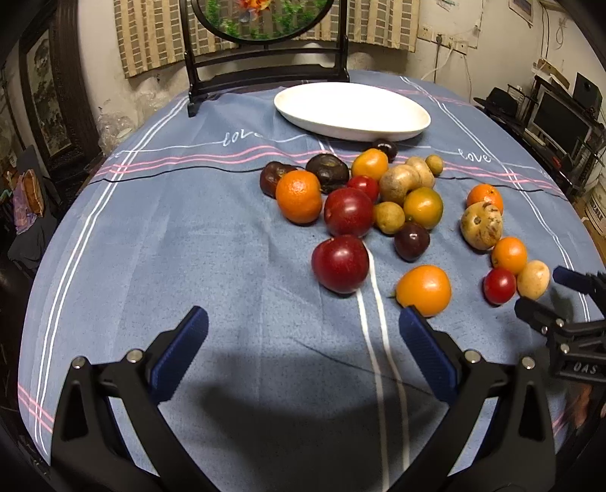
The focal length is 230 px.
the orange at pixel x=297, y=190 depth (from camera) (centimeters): 18
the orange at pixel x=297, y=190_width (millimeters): 35
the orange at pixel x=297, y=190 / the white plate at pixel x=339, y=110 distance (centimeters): 27
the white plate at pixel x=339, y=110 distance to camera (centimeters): 36
